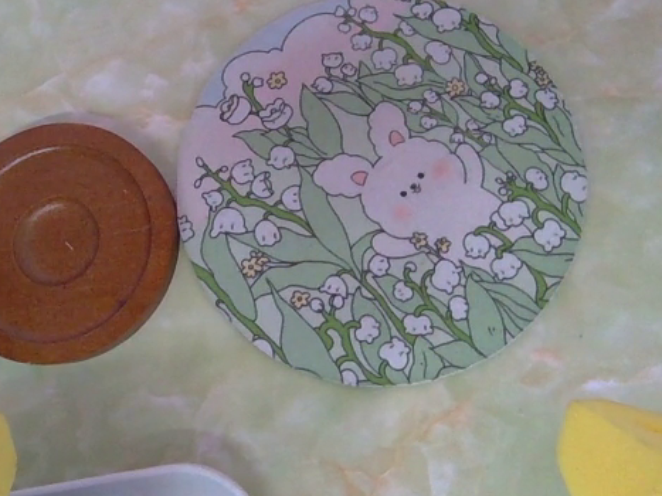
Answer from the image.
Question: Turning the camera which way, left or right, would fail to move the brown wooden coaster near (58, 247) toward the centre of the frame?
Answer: Right

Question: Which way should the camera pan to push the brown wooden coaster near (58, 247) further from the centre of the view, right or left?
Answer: Right

